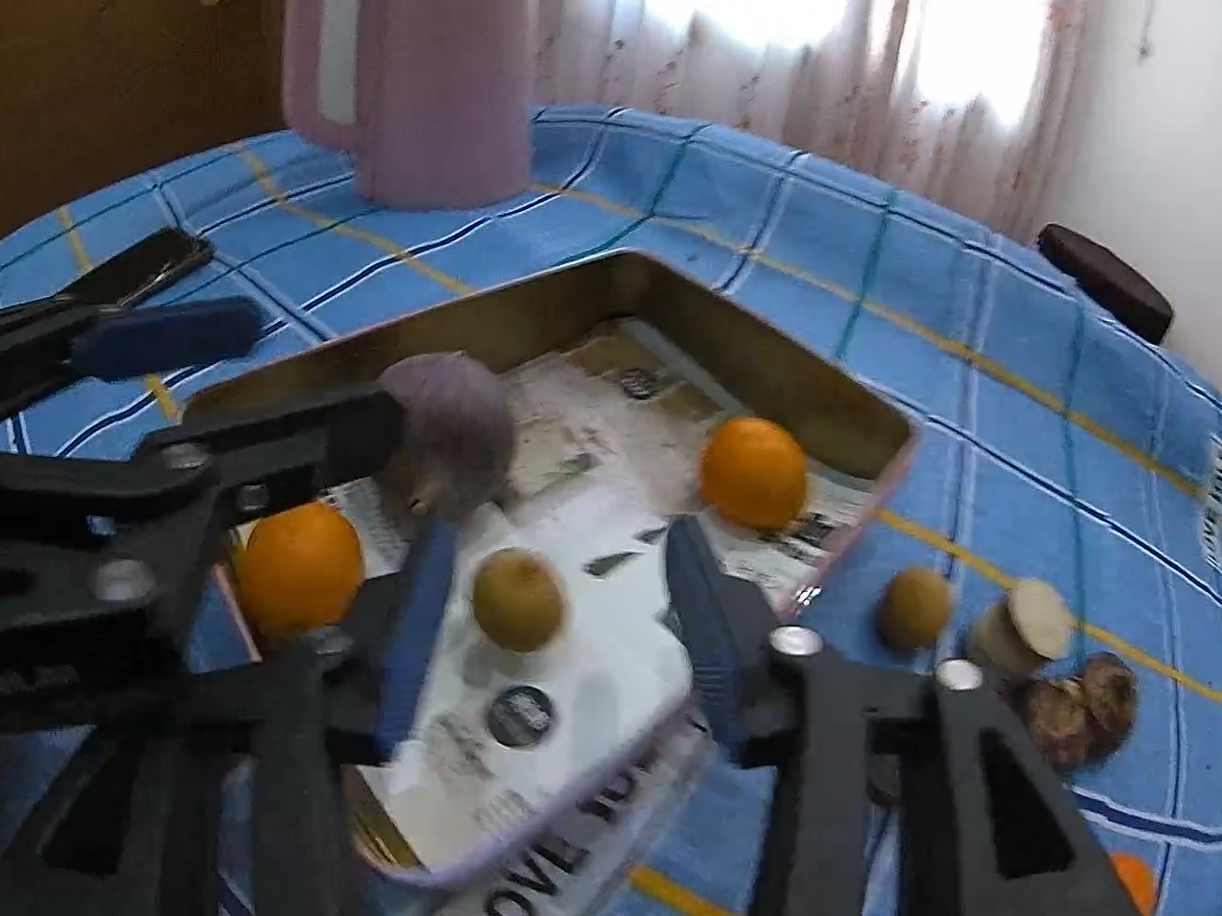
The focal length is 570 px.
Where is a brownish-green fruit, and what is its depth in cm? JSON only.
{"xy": [914, 609], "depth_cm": 14.1}
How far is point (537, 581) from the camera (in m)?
0.14
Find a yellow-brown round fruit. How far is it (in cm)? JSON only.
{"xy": [514, 587], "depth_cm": 14.0}
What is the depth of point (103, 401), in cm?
20.2
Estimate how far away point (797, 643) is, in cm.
7.3
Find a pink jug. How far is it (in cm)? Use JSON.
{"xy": [447, 14], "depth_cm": 31.4}
